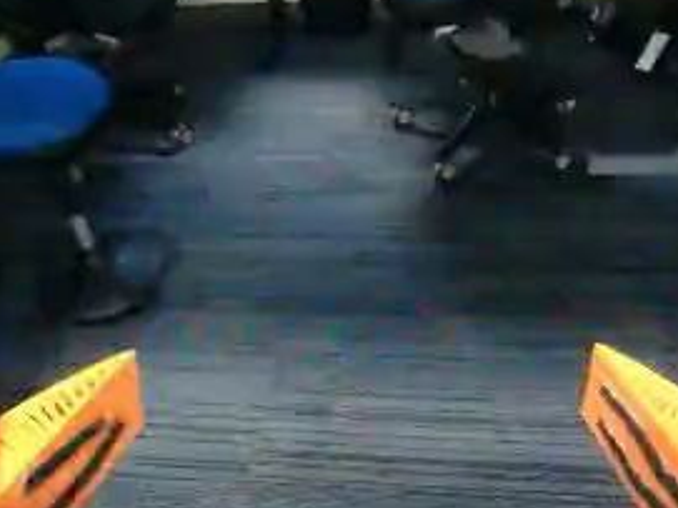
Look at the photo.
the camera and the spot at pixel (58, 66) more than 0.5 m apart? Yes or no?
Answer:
yes
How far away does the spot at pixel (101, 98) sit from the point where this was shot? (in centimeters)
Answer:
Depth: 117.2 cm.
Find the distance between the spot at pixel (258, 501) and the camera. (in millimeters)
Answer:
I'd estimate 1091 mm.
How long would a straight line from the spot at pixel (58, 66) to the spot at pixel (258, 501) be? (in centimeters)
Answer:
95.5 cm
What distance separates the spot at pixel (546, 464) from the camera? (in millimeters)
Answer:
Depth: 1093 mm.
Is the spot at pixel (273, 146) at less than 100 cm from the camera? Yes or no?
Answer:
no
